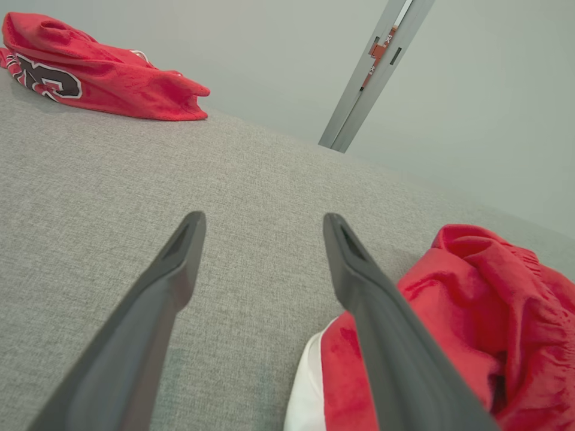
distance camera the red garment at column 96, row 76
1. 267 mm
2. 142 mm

1. 267 mm

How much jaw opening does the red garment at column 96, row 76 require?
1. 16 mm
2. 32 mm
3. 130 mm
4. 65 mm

4. 65 mm

